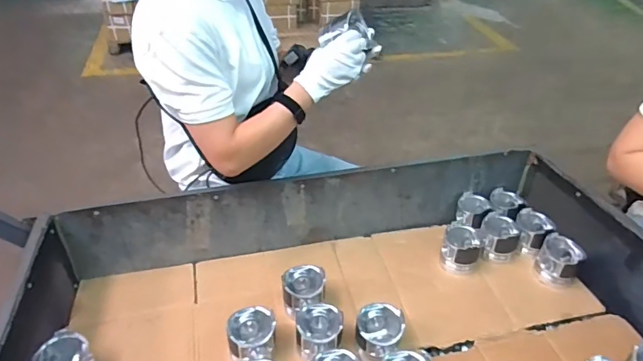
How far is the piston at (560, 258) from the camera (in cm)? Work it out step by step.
Opposite edges: (570, 239), (548, 283)
True size: about 10.8 cm
Size in pixels = sqrt((570 - 548)^2 + (283 - 239)^2) = 49 px
Focal length: about 440 px
Distance from the camera = focal length * true size / size in pixels = 440 * 10.8 / 49 = 97.0 cm
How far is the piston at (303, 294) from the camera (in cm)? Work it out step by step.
Opposite edges: (292, 267), (292, 317)
True size: about 10.1 cm
Size in pixels = 317 - 267 = 50 px
Distance from the camera = focal length * true size / size in pixels = 440 * 10.1 / 50 = 88.9 cm
